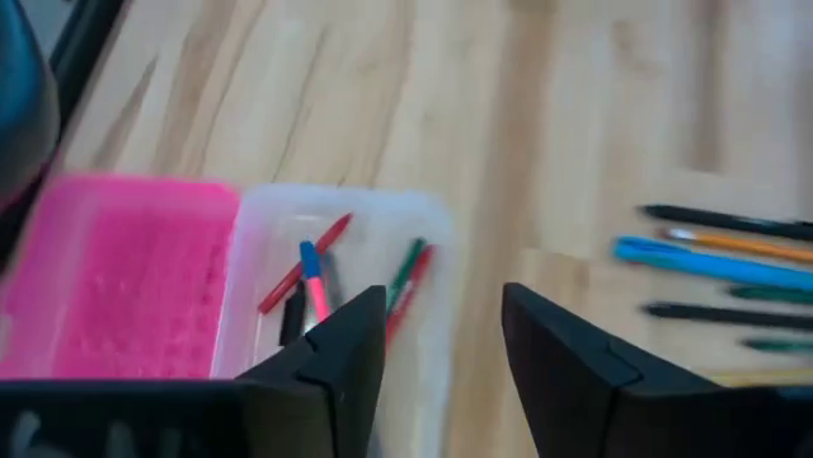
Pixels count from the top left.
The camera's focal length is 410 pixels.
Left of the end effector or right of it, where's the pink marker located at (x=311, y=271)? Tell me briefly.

The answer is left.

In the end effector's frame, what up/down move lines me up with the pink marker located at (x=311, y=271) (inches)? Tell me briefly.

Shift 2.4 inches down.

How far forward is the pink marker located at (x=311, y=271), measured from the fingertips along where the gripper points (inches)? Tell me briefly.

5.9 inches along the approach axis.

